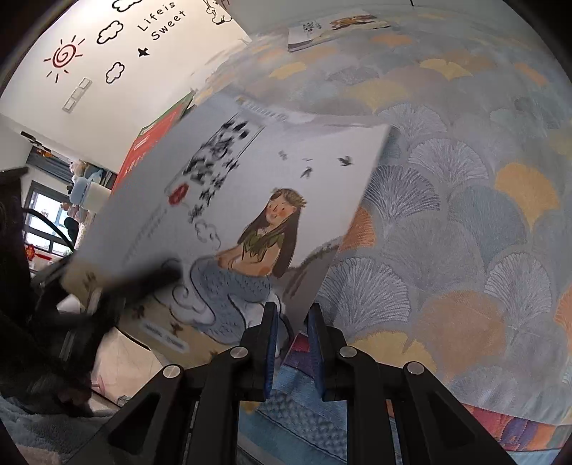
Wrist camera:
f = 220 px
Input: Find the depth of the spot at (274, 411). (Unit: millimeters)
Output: 135
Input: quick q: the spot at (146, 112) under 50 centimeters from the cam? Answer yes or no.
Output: No
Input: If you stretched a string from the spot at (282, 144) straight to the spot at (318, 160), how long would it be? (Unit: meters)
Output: 0.039
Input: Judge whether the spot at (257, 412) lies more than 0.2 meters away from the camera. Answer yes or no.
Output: No
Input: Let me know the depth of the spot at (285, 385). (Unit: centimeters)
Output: 13.7
